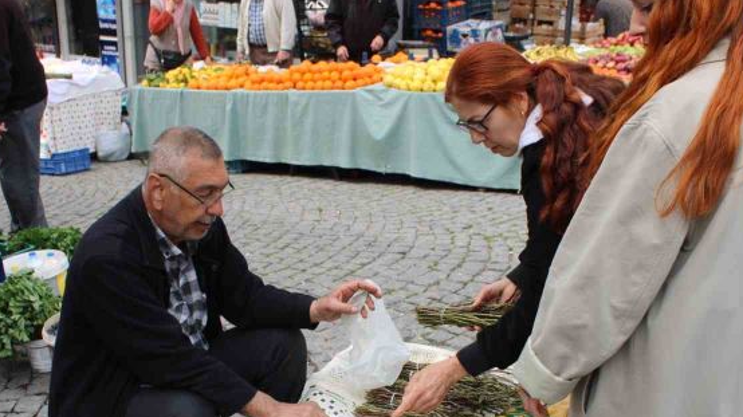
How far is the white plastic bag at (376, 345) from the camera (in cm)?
293.9
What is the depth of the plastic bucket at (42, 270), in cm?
475.4
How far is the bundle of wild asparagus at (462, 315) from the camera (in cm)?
329.1
